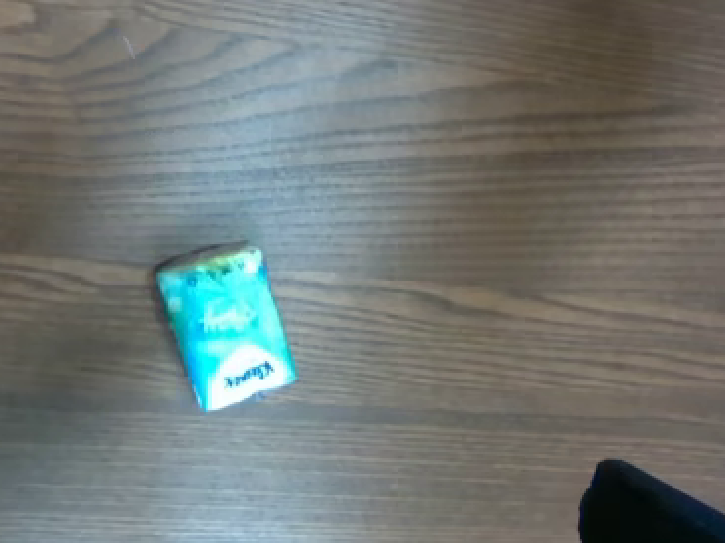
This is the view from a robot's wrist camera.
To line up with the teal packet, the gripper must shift left.
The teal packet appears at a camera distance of 31.0 cm.
